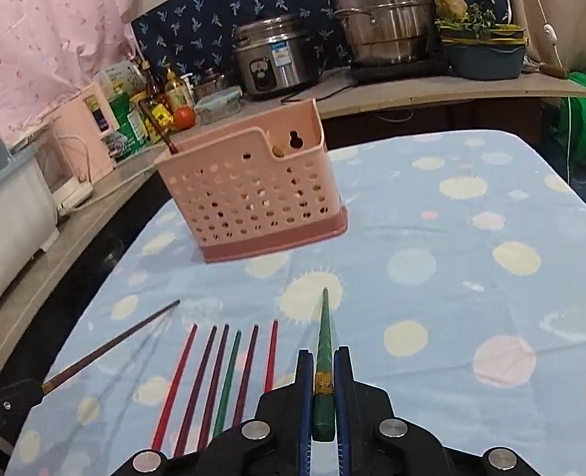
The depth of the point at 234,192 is 37 cm.
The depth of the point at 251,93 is 106 cm.
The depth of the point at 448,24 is 71 cm.
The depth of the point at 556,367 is 18 cm.
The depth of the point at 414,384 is 22 cm.
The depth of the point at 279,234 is 40 cm.
